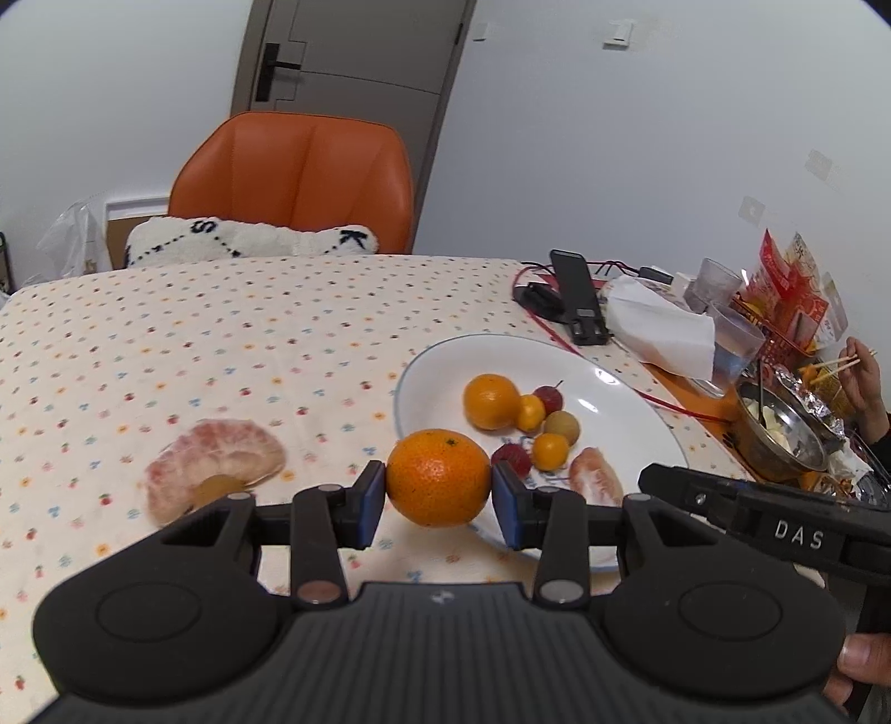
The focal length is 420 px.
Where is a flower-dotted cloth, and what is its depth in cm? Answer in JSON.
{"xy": [112, 363], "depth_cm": 24.4}
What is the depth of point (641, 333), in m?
0.44
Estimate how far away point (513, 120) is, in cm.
121.3
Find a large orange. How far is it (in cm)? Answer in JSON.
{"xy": [437, 471], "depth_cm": 14.2}
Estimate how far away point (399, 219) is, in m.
0.67
